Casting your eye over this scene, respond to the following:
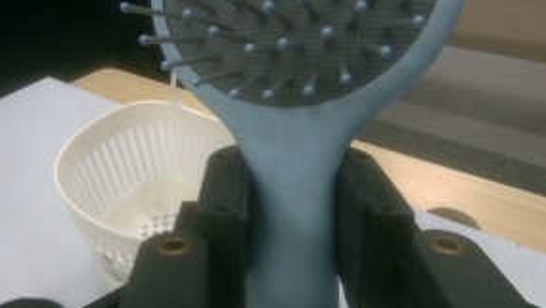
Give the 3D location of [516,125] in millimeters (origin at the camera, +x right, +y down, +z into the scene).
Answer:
(978, -116, 1726)

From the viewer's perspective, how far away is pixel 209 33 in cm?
8.3

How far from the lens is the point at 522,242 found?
0.364m

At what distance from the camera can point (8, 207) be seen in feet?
1.214

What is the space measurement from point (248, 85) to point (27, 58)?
0.671 meters

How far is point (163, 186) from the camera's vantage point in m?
0.344

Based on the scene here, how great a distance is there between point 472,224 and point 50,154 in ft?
1.398

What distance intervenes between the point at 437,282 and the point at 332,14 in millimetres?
52

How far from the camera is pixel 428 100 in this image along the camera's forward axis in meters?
1.892

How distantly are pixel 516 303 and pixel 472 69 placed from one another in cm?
232.2

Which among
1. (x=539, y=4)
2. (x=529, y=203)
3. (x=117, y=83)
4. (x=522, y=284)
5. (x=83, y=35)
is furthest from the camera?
(x=539, y=4)

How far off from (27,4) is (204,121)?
19.43 inches

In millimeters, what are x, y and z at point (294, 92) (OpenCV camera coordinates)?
(4, -13, 87)

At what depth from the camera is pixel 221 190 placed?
0.082 m

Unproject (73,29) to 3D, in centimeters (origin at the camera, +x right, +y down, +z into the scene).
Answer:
(-33.8, -21.1, 68.4)

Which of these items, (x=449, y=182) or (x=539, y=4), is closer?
(x=449, y=182)

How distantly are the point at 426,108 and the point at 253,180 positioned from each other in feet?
6.181

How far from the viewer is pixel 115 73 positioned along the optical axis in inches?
25.00

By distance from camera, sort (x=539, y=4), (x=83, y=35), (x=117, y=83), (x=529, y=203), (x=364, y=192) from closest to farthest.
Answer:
(x=364, y=192) < (x=529, y=203) < (x=117, y=83) < (x=83, y=35) < (x=539, y=4)

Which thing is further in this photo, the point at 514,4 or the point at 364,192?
the point at 514,4

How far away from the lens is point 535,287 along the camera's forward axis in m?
0.299

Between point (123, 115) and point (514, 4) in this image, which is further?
point (514, 4)

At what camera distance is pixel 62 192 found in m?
0.226
